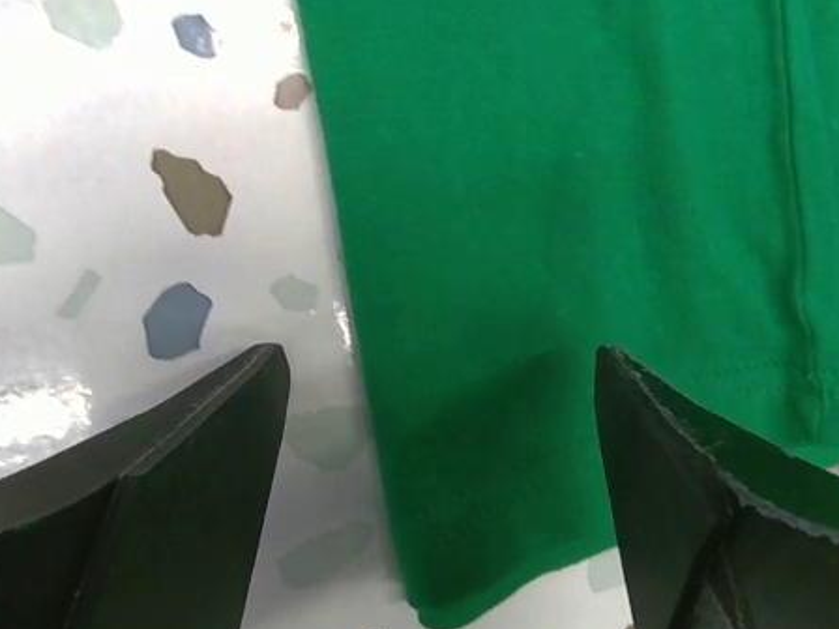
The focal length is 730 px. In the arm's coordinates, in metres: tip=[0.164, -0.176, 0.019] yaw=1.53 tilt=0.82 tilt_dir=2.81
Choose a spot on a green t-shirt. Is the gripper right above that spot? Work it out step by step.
Green t-shirt: pixel (688, 66)
Where the gripper would land: (420, 346)
Error right in the picture: about 0.067 m
Error up in the picture: about 0.065 m
Picture right, in the arm's axes = (cos(yaw), sin(yaw)) = (cos(1.53), sin(1.53)) = (0.041, 0.999)
Picture up, in the arm's axes = (-sin(yaw), cos(yaw)) = (-0.999, 0.041)
Move = error right * picture right + error up * picture up = 0.067 * (0.041, 0.999) + 0.065 * (-0.999, 0.041) = (-0.062, 0.070) m
Goal = tip + move = (0.164, -0.176) + (-0.062, 0.070) = (0.102, -0.106) m
Length of the move = sqrt((-0.062)^2 + 0.070^2) = 0.094 m
Lined up (within 0.02 m)? 0.094 >= 0.02, so no
